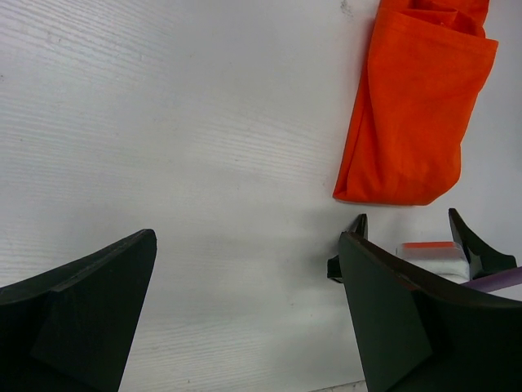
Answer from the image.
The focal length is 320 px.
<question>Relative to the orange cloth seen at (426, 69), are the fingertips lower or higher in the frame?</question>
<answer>Lower.</answer>
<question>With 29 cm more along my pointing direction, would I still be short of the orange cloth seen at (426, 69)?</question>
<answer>No.</answer>
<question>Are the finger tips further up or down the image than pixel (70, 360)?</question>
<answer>Up.</answer>
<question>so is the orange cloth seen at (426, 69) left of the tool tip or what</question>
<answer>No.</answer>
